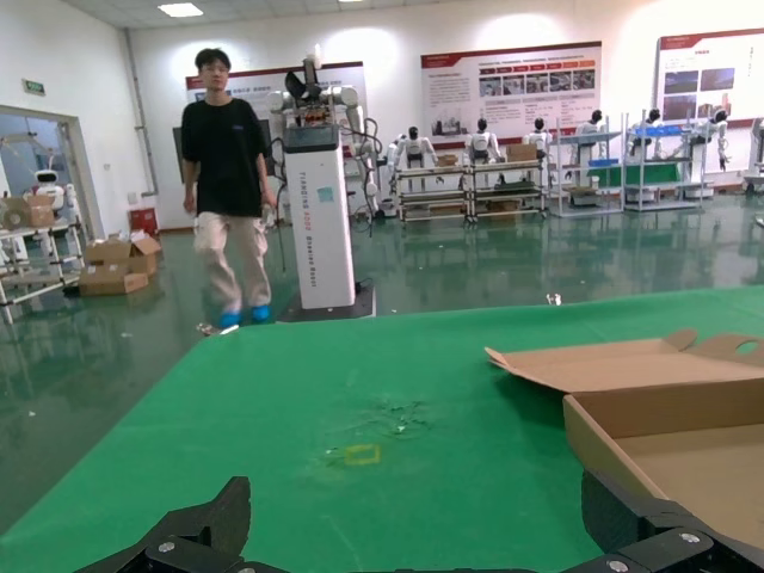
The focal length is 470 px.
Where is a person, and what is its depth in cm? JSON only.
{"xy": [226, 178], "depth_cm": 276.7}
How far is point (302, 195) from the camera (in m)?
2.892
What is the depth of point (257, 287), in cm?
326.9
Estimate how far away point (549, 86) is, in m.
6.374
